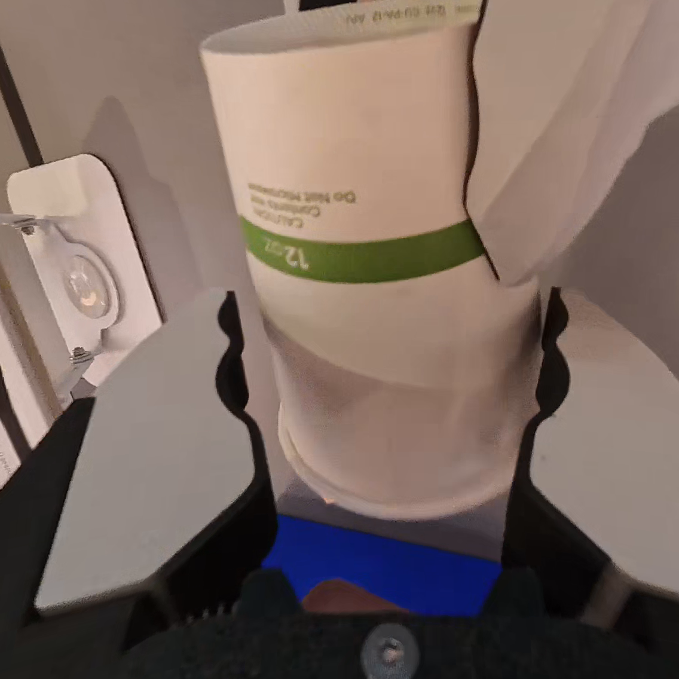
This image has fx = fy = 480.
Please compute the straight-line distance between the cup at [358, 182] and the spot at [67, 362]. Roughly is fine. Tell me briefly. They're about 59 cm apart.
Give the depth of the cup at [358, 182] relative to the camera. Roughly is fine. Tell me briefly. Estimated at 8 cm.
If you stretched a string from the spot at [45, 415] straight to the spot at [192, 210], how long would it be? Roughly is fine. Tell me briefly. I get 18 cm.
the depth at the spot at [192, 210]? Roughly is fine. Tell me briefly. Somewhere near 39 cm.
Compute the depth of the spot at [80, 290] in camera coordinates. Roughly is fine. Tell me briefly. It's about 50 cm away.
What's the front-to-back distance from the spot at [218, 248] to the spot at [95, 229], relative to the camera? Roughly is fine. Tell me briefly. 7 cm more distance.
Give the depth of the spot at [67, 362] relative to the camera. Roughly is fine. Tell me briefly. Roughly 59 cm from the viewpoint.
